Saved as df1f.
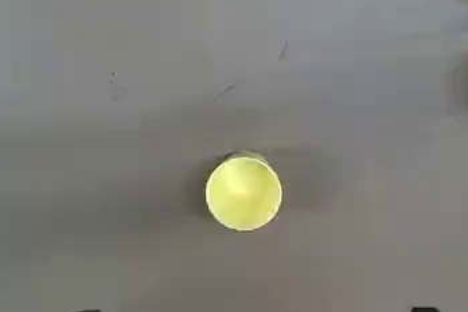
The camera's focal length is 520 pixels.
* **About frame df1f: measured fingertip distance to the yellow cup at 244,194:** 405 mm
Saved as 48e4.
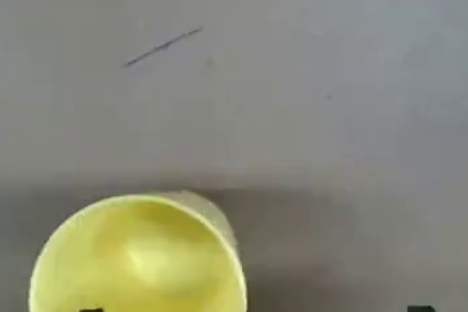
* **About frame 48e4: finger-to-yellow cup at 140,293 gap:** 115 mm
